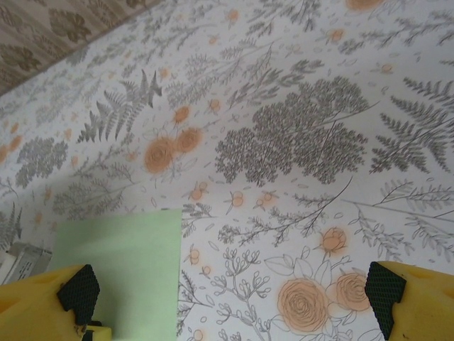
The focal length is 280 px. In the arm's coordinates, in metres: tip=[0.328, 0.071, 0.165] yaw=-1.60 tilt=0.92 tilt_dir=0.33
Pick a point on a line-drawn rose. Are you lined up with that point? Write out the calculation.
Line-drawn rose: at (301, 300)
Going straight down, the gripper lands at: (313, 281)
Gap right in the image ~ -0.011 m
Gap up in the image ~ -0.013 m
Image right, in the arm's axes = (cos(yaw), sin(yaw)) = (cos(-1.60), sin(-1.60)) = (-0.029, -1.000)
Image up, in the arm's axes = (-sin(yaw), cos(yaw)) = (1.000, -0.029)
Move = gap right * image right + gap up * image up = -0.011 * (-0.029, -1.000) + (-0.013) * (1.000, -0.029) = (-0.013, 0.011) m
Goal = tip + move = (0.328, 0.071) + (-0.013, 0.011) = (0.315, 0.082) m
Length of the move = sqrt((-0.013)**2 + 0.011**2) = 0.017 m
Lined up (within 0.02 m)? 0.017 < 0.02, so yes
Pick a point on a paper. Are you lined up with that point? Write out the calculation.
Paper: at (131, 251)
Going straight down, the gripper lands at: (313, 281)
Gap right in the image ~ -0.189 m
Gap up in the image ~ 0.035 m
Image right, in the arm's axes = (cos(yaw), sin(yaw)) = (cos(-1.60), sin(-1.60)) = (-0.029, -1.000)
Image up, in the arm's axes = (-sin(yaw), cos(yaw)) = (1.000, -0.029)
Move = gap right * image right + gap up * image up = -0.189 * (-0.029, -1.000) + 0.035 * (1.000, -0.029) = (0.040, 0.188) m
Goal = tip + move = (0.328, 0.071) + (0.040, 0.188) = (0.368, 0.259) m
Length of the move = sqrt(0.040**2 + 0.188**2) = 0.192 m
Lined up (within 0.02 m)? 0.192 >= 0.02, so no
